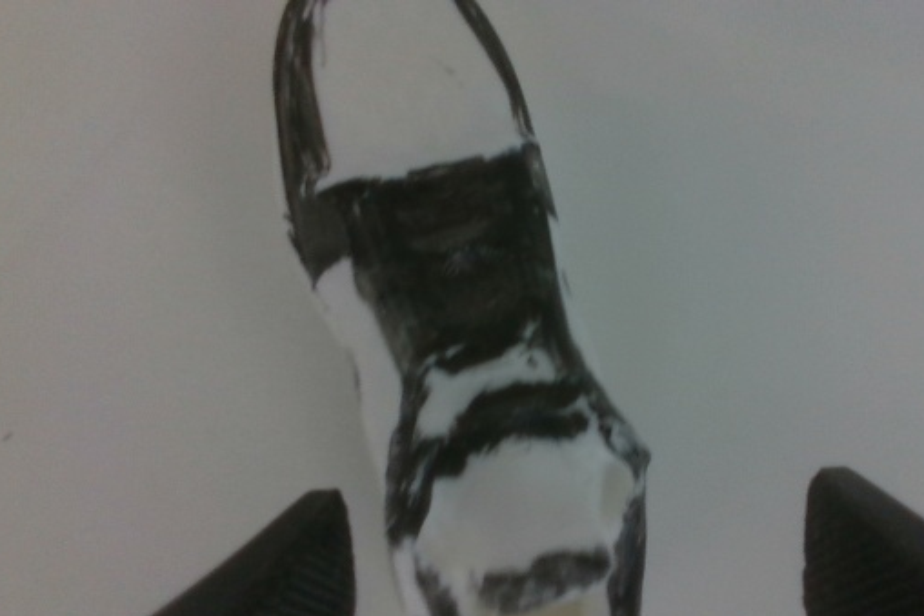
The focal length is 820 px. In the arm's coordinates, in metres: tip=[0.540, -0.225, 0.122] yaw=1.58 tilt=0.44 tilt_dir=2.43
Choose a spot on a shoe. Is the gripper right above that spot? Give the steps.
Shoe: at (512, 455)
Going straight down, the gripper lands at: (572, 509)
Error right in the picture ~ -0.008 m
Error up in the picture ~ 0.009 m
Picture right, in the arm's axes = (cos(yaw), sin(yaw)) = (cos(1.58), sin(1.58)) = (-0.009, 1.000)
Picture up, in the arm's axes = (-sin(yaw), cos(yaw)) = (-1.000, -0.009)
Move = error right * picture right + error up * picture up = -0.008 * (-0.009, 1.000) + 0.009 * (-1.000, -0.009) = (-0.009, -0.008) m
New position = tip + move = (0.540, -0.225) + (-0.009, -0.008) = (0.531, -0.233) m
Length of the move = sqrt((-0.009)**2 + (-0.008)**2) = 0.012 m
Lined up (within 0.02 m)? 0.012 < 0.02, so yes
